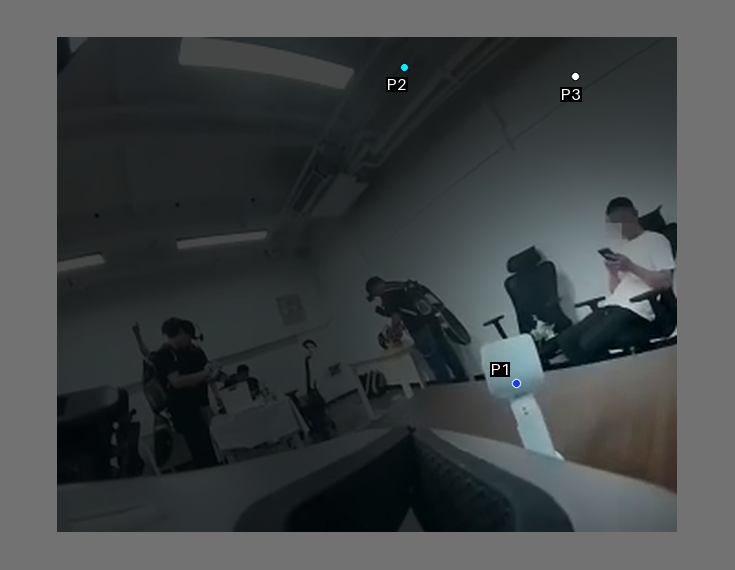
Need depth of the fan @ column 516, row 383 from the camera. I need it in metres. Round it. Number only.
0.2
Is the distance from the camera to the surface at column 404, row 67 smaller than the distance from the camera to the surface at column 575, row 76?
No.
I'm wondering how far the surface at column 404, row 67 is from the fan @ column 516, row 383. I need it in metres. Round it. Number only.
3.0
